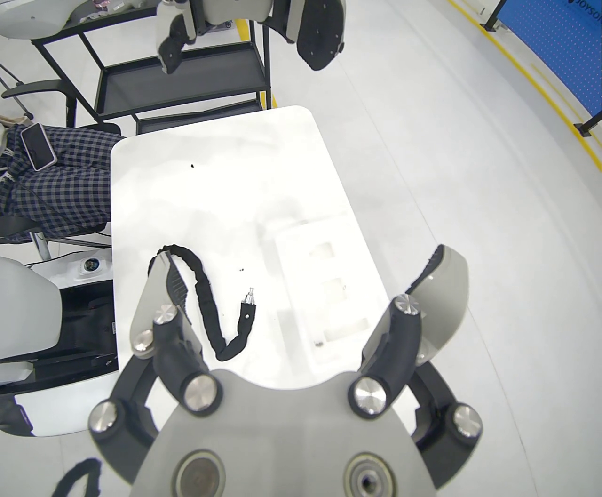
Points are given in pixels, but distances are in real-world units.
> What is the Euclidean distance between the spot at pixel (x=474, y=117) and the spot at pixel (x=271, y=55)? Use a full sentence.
From the spot at pixel (x=474, y=117) to the spot at pixel (x=271, y=55) it is 1.6 m.
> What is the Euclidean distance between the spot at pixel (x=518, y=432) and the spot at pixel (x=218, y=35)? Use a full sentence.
From the spot at pixel (x=518, y=432) to the spot at pixel (x=218, y=35) it is 3.1 m.
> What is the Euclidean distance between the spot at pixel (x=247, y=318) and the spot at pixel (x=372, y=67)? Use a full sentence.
From the spot at pixel (x=247, y=318) to the spot at pixel (x=372, y=67) it is 2.0 m.
